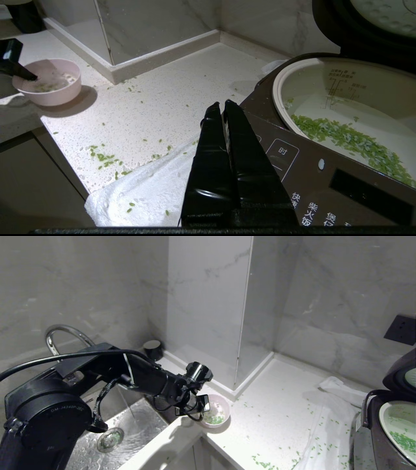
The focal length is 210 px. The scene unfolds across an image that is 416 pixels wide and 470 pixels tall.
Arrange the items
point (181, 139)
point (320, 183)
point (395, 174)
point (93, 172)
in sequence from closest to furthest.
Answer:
point (320, 183) < point (395, 174) < point (93, 172) < point (181, 139)

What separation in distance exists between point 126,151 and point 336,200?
35.6 cm

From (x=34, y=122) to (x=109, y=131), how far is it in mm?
195

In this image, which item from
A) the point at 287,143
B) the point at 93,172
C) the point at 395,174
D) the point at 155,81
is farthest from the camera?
the point at 155,81

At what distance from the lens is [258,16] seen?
25.78 inches

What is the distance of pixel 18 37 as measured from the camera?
737 millimetres

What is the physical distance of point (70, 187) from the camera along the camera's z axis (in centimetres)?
66.5

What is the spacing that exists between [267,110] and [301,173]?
0.380ft

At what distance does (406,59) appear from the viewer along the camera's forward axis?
0.990 ft

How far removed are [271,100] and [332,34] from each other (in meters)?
0.18

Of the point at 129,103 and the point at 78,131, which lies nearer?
the point at 78,131

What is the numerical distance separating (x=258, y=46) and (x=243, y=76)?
15.4 centimetres

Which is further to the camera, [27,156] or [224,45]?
[224,45]

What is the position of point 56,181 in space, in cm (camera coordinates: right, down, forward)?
(-44.5, 17.7, 61.7)

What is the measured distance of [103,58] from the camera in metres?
0.56

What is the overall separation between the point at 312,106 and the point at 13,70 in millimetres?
561

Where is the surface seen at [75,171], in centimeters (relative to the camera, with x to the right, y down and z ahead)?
(-23.1, 8.8, 36.5)

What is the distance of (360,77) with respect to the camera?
34.2 cm

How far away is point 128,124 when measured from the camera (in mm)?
450

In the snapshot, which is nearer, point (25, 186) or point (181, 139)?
point (181, 139)

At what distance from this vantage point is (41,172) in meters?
0.57

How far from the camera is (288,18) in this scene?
59.5 cm

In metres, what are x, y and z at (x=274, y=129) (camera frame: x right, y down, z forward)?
(0.055, 0.007, 0.177)
